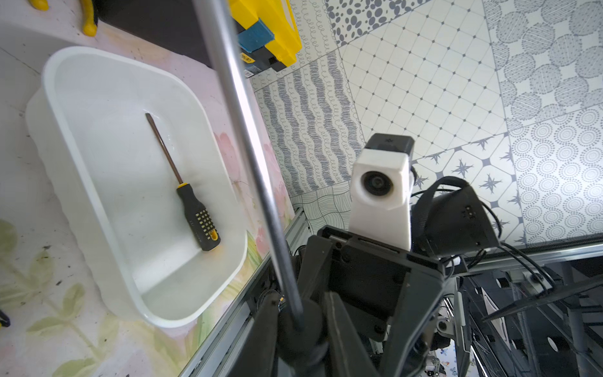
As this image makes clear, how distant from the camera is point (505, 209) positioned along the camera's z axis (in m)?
0.611

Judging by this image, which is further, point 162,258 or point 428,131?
point 428,131

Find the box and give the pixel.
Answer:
(62, 96)

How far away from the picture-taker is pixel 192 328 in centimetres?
27.7

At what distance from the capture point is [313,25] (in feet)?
2.059

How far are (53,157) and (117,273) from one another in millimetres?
101

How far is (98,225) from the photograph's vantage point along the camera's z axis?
16.0cm

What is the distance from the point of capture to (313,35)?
2.081 feet

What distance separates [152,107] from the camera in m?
0.288

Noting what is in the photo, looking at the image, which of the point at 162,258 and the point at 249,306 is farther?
the point at 249,306

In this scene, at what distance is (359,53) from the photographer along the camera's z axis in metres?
0.611

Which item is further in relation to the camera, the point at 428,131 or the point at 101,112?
the point at 428,131

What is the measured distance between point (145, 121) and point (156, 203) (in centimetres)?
10.5

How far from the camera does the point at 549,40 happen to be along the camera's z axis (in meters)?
0.496

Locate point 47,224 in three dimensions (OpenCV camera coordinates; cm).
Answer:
(-21.3, 2.8, 18.0)

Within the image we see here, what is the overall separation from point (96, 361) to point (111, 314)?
0.110ft

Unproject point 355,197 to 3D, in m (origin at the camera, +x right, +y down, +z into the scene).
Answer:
(0.041, 0.006, 0.164)

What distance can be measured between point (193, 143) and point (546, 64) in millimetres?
785
